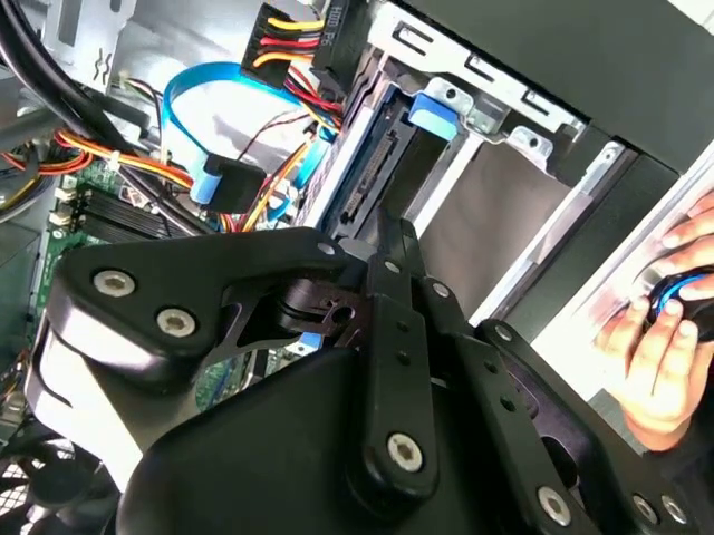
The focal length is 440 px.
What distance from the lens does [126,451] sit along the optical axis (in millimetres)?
65

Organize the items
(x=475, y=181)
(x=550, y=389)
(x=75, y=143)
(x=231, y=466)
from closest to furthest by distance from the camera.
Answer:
(x=231, y=466)
(x=550, y=389)
(x=75, y=143)
(x=475, y=181)

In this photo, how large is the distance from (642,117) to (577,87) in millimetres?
25

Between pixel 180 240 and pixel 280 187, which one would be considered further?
pixel 280 187

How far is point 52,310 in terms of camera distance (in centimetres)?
6.9

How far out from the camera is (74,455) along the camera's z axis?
0.33 meters

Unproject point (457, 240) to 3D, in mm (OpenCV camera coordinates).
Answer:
(65, -16, 281)

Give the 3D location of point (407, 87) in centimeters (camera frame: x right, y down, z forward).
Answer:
(1.8, -6.1, 15.2)

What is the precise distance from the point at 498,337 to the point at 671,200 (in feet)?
1.05

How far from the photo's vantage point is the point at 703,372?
362 millimetres

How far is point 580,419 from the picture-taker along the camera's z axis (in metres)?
0.10

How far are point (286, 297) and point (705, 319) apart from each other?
377 millimetres

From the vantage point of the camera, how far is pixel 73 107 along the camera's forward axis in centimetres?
19.4

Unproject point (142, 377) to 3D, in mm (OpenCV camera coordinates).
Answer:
(-34, 18, 69)

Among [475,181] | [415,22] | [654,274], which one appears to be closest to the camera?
[415,22]

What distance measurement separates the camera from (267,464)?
6.1 cm

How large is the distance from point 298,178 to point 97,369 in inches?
7.46

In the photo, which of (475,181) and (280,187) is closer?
(280,187)

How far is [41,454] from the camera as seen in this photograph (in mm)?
325

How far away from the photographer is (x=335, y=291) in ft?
0.37

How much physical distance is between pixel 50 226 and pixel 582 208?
13.53 inches

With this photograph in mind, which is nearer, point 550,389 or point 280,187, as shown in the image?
point 550,389

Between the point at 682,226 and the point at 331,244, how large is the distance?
352 mm
